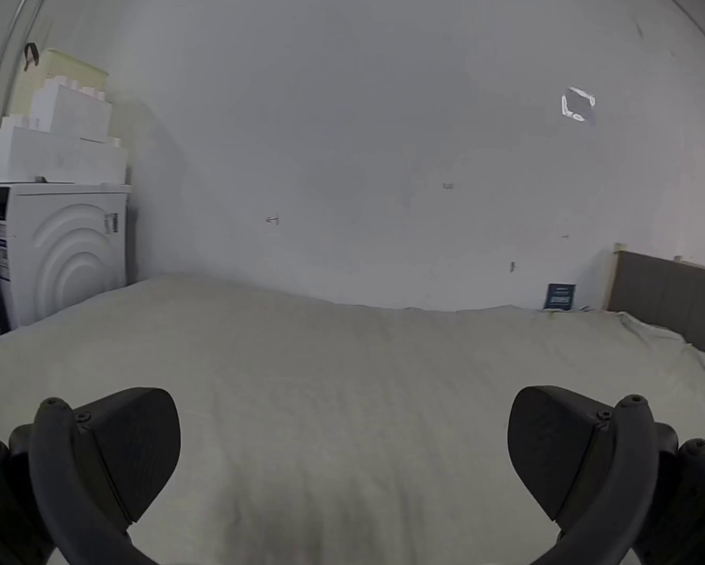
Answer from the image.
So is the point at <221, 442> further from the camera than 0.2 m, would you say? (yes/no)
Yes.
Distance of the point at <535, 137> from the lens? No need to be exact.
1.01 m.
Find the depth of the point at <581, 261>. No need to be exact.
1.15 m.
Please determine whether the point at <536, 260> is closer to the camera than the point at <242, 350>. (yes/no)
No.
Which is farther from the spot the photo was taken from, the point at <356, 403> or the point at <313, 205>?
The point at <313, 205>.
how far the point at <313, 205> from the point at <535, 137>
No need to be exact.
0.97 m.
